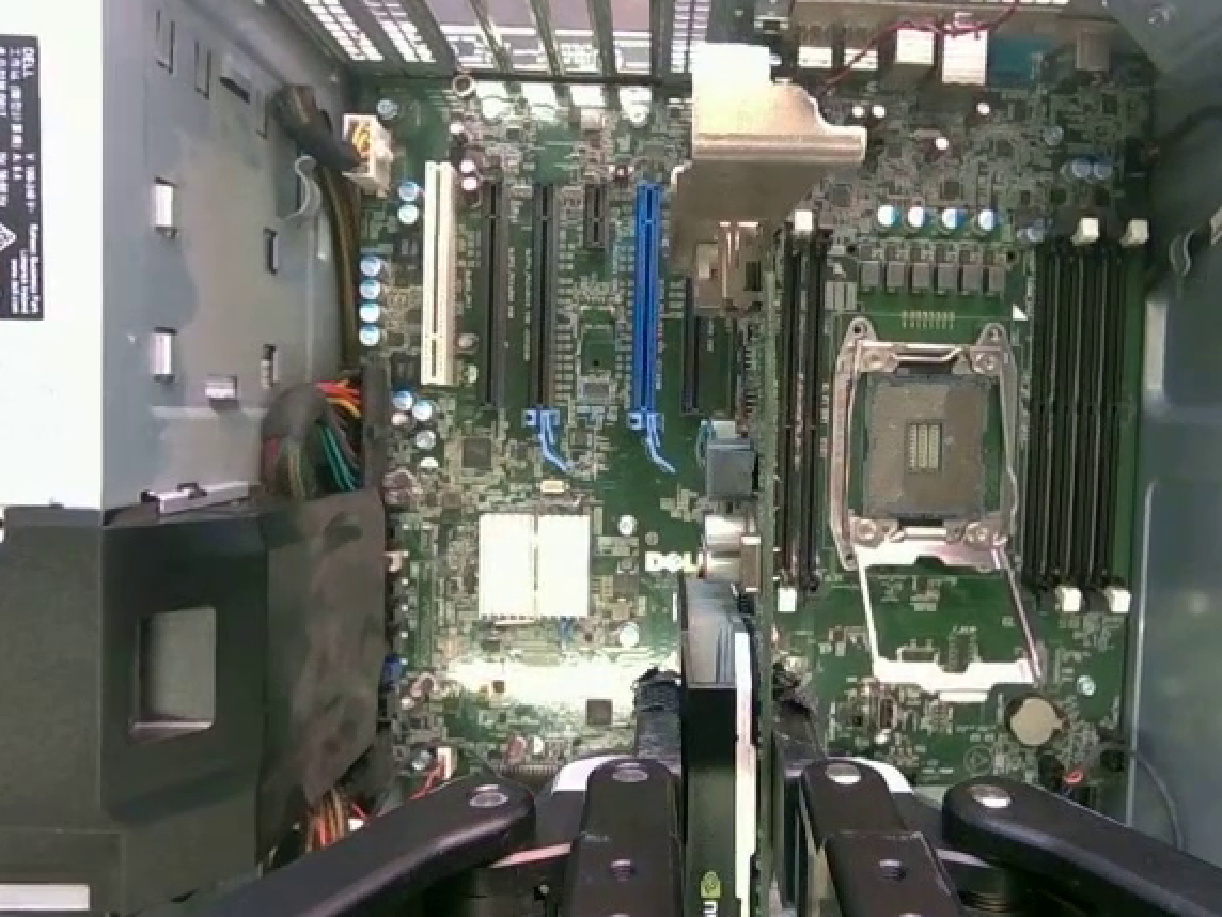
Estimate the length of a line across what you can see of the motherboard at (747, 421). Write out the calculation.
Physical size ≈ 30.4 cm
Opposite edges: (385, 421), (1133, 421)
Size in the image = 1133 - 385 = 748 px
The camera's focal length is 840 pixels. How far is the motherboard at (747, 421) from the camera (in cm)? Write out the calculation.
Depth = focal length * physical size / size in the image = 840 * 30.4 / 748 = 34.1 cm
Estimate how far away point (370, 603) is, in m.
0.30
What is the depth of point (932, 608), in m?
0.35
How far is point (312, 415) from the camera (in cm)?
28.3
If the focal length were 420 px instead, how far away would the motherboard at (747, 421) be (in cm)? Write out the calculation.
Depth = focal length * physical size / size in the image = 420 * 30.4 / 748 = 17.1 cm
